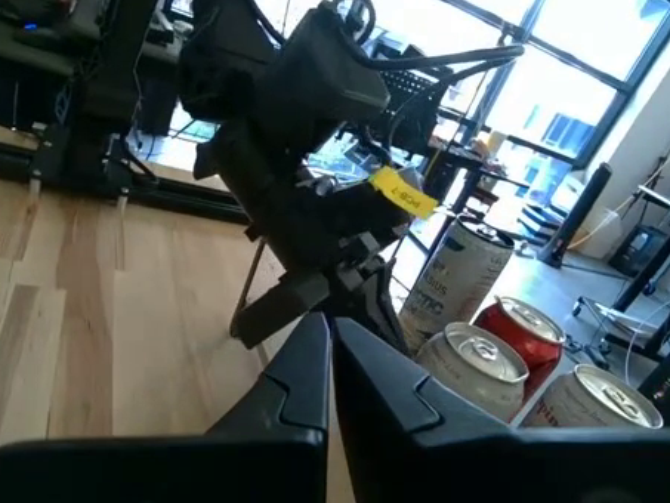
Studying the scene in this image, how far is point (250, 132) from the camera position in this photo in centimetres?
32.1

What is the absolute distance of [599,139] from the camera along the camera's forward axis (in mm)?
5046

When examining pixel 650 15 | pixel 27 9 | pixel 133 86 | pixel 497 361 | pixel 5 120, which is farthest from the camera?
pixel 650 15

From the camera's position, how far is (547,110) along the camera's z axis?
15.650 ft

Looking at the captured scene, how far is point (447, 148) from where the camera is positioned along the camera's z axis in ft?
9.458

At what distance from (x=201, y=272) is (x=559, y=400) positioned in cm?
40.1

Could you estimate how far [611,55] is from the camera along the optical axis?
468.9 cm

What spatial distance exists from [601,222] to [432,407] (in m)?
5.815

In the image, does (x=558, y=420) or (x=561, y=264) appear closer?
(x=558, y=420)

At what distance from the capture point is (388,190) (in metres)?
0.293

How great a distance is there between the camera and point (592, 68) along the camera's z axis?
466.5cm

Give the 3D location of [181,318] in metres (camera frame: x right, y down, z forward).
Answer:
(-0.158, 0.069, 0.478)

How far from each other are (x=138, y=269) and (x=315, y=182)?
11.44 inches

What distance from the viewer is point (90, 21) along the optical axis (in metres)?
0.965

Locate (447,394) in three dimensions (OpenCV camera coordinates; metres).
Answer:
(0.016, 0.020, 0.068)

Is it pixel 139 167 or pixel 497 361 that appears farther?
pixel 139 167

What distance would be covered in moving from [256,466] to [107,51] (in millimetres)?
594

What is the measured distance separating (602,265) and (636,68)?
199.0 cm

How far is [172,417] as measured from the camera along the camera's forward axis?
36.6 cm

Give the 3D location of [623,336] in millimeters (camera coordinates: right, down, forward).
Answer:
(1915, 569, 3350)

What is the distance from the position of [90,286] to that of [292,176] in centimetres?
27.3

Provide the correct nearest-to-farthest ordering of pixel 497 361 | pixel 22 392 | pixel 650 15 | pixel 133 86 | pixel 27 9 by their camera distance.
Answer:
pixel 497 361 → pixel 22 392 → pixel 133 86 → pixel 27 9 → pixel 650 15

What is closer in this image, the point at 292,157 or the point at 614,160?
the point at 292,157
